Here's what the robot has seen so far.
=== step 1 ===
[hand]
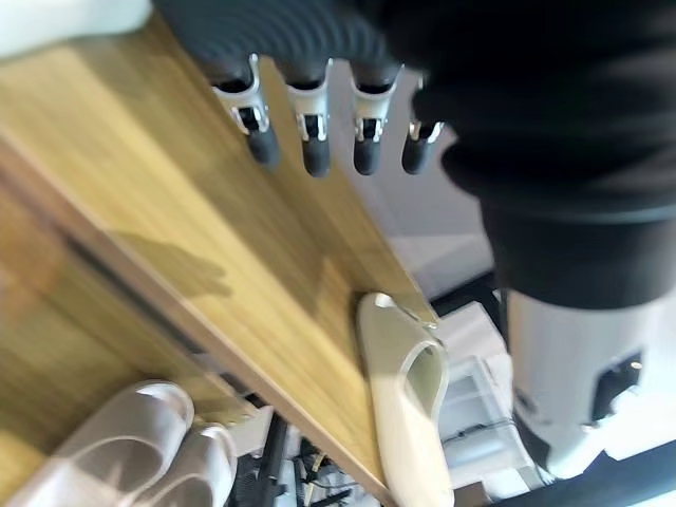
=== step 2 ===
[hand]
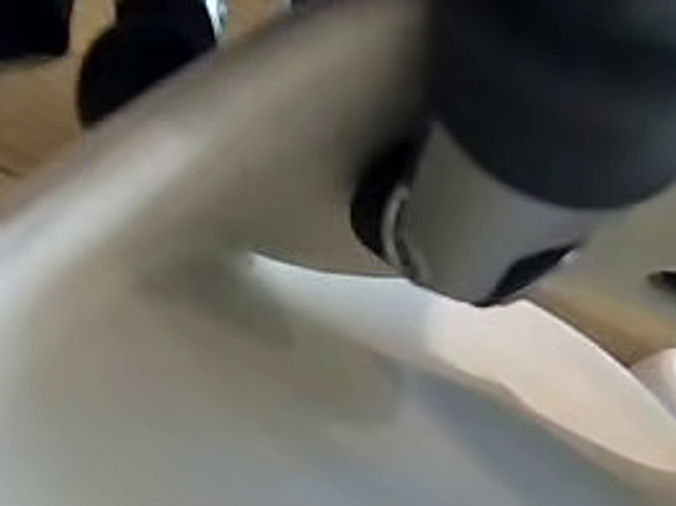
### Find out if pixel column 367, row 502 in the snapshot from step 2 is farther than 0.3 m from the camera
No.

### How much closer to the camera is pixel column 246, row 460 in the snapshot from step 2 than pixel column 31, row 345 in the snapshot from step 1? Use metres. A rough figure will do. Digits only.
0.26

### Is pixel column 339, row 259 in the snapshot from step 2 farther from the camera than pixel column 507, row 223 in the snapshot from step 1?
Yes.

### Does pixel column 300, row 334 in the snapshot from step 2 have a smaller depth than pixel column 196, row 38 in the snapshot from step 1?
No.

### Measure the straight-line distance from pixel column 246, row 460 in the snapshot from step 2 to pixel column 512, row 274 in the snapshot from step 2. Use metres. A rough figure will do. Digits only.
0.07

